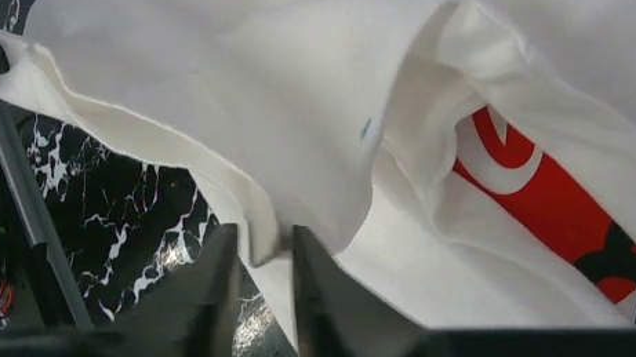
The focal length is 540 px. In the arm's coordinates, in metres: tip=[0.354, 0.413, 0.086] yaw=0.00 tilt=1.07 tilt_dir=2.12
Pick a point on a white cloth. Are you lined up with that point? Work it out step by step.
White cloth: at (282, 7)
Spot straight below the gripper: (263, 234)
Gap right in the image ≈ -0.037 m (measured in the arm's xy plane; from this camera angle, the point appears right of the landing spot)
Gap up in the image ≈ 0.078 m
Image right, in the arm's axes = (cos(yaw), sin(yaw)) = (cos(0.00), sin(0.00)) = (1.000, 0.000)
Image up, in the arm's axes = (-sin(yaw), cos(yaw)) = (0.000, 1.000)
Move = gap right · image right + gap up · image up = -0.037 · (1.000, 0.000) + 0.078 · (0.000, 1.000) = (-0.037, 0.078) m
Target = tip + move = (0.354, 0.413) + (-0.037, 0.078) = (0.317, 0.491) m
Length of the move = √((-0.037)² + 0.078²) = 0.086 m
Lined up (within 0.02 m)? 0.086 ≥ 0.02, so no
